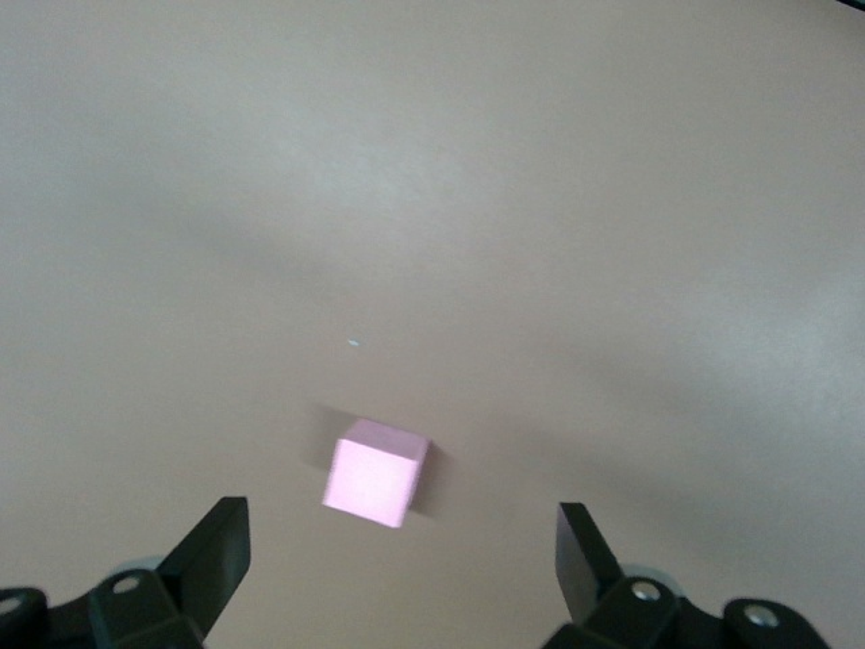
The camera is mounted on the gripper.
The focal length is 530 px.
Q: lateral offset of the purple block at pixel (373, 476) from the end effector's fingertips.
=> For the purple block at pixel (373, 476): 4.0 cm to the left.
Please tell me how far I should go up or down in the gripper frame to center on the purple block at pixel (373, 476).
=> The up/down move of the end effector in its own frame that lines it up with the purple block at pixel (373, 476) is 7.6 cm down.
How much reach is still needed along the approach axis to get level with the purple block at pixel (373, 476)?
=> It's 24.7 cm.
